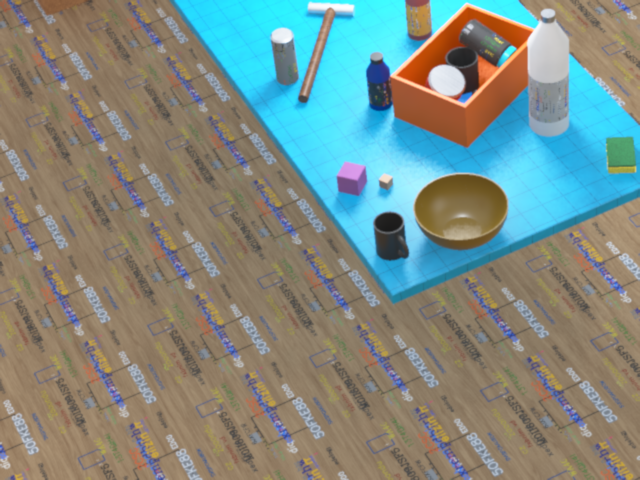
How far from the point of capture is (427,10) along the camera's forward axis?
14.154ft

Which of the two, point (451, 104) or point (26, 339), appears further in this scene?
point (26, 339)

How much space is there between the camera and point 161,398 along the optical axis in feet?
15.925

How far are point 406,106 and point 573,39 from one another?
1.716 m

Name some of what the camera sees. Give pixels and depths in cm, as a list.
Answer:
- hammer [321, 41]: 436.1 cm
- jar [486, 43]: 416.4 cm

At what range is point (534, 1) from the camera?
19.234 feet

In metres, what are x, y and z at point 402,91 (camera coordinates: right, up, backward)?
(0.183, 0.330, -4.109)

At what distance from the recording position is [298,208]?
5.306m

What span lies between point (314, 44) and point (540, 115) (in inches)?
24.84

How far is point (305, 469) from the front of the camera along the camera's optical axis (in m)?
4.644

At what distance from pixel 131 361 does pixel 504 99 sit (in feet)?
4.529

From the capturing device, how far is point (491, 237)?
3817mm

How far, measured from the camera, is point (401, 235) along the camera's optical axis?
383.4 cm

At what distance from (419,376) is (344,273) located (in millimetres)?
433

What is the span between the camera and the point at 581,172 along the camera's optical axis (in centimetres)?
400.2

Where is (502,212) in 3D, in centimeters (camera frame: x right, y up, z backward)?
(38.3, 5.8, -388.2)

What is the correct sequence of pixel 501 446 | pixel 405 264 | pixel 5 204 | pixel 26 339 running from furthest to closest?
pixel 5 204 > pixel 26 339 > pixel 501 446 > pixel 405 264

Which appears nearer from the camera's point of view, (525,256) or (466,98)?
(466,98)
